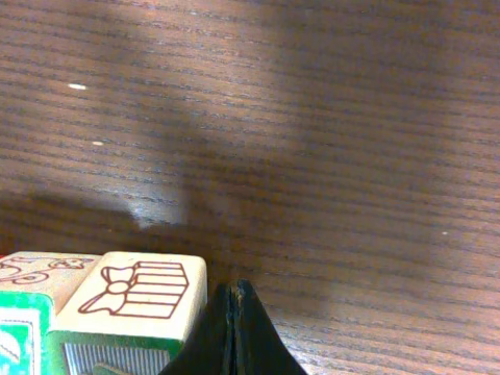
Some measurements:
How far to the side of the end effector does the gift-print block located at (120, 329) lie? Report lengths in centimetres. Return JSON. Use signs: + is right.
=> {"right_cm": -2.1}
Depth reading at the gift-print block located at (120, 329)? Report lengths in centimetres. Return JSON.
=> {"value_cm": 6.8}
